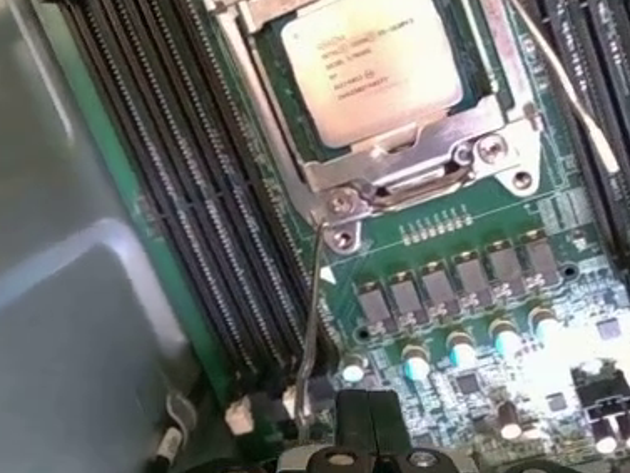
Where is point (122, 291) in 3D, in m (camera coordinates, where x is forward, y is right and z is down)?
(0.207, -0.060, 0.017)

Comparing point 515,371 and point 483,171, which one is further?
point 515,371

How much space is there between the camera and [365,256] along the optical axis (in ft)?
0.675

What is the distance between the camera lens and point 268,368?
219mm

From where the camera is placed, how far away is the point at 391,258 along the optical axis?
20.4 cm

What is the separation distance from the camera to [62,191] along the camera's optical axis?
0.189m

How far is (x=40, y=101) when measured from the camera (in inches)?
7.61

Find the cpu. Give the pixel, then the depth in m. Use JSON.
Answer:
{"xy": [373, 55], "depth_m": 0.179}

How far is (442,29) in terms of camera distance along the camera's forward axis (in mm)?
174

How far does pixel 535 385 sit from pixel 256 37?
13.8 cm

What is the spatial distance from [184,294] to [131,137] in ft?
0.180

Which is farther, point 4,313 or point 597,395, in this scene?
point 597,395

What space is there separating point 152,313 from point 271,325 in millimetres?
40

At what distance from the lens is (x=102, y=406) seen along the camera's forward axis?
0.592 ft

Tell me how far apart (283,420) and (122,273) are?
0.073 m

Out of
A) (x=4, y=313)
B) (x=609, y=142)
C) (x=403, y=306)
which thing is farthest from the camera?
(x=403, y=306)

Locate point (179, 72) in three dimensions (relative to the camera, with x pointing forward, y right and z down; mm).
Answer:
(195, -40, -49)

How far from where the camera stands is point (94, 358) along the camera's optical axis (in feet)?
0.600
